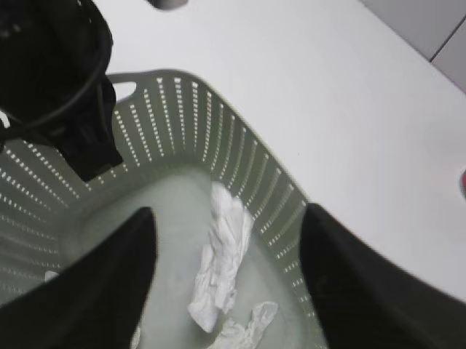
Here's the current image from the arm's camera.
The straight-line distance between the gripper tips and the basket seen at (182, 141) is 0.20m.
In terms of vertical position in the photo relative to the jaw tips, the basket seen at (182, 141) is further up.
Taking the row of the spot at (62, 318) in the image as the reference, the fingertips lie above it.
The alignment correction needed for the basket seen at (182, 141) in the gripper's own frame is 0.04m left and 0.04m down.
